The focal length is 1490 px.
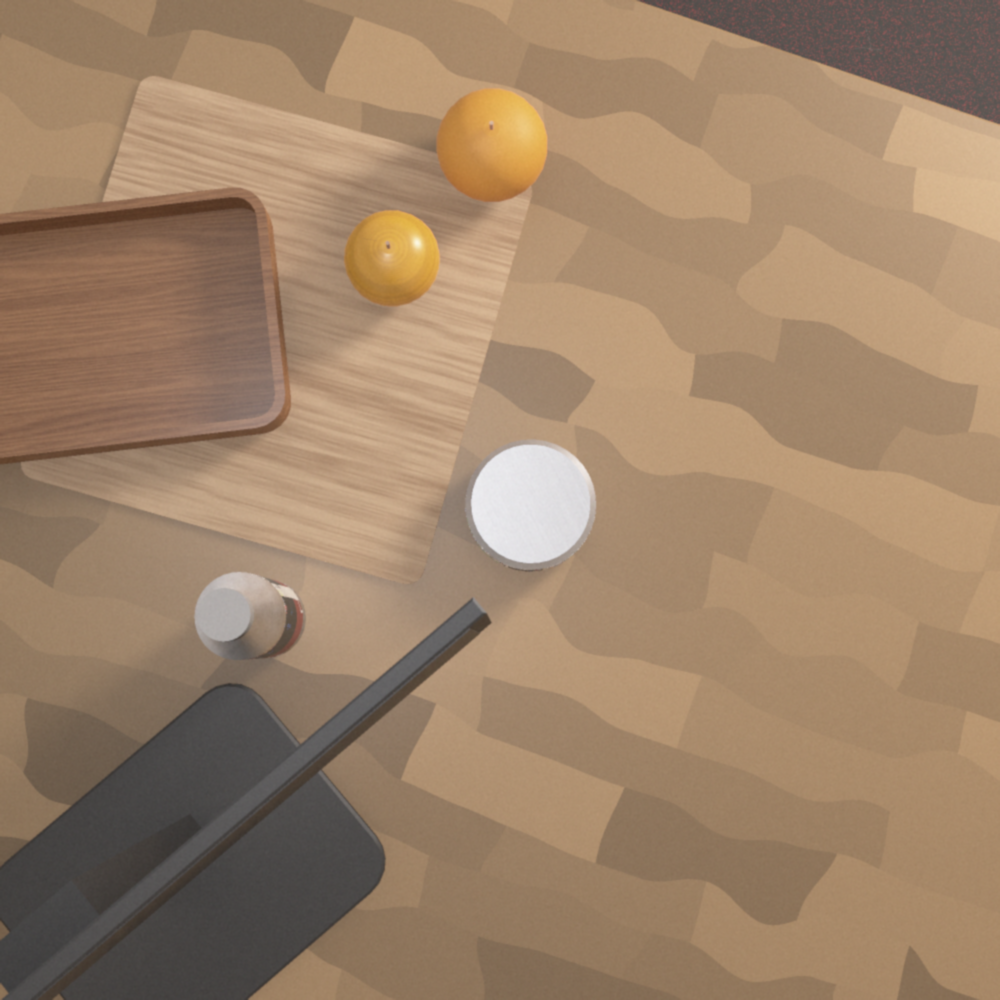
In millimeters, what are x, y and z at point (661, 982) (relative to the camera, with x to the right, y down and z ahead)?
(105, 314, 971)

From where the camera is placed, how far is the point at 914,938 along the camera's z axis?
0.973m

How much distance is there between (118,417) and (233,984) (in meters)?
0.380

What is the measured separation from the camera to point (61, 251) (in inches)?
39.81

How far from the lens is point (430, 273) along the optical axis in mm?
971

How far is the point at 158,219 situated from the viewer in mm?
1013

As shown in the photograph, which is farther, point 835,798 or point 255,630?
point 835,798

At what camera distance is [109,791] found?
3.191 ft

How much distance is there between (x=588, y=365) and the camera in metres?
1.009

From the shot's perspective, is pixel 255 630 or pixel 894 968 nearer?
pixel 255 630

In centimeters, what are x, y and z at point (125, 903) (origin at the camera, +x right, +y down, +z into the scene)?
(-14.0, 15.1, 55.6)

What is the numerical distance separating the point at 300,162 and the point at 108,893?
0.516 meters

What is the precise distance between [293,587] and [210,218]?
257 mm

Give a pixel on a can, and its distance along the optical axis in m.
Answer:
(530, 505), 0.965 m

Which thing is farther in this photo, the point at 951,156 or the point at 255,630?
the point at 951,156

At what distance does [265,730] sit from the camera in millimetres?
976

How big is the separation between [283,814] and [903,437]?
19.00 inches

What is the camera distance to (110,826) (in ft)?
3.184
